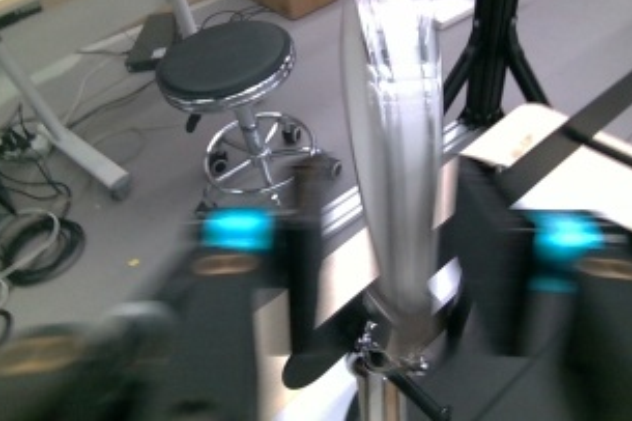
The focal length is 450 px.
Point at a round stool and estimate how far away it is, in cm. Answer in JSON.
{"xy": [222, 69], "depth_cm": 96.9}
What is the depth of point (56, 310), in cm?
110.7
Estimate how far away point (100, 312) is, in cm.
108.6
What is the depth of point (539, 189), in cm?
42.3
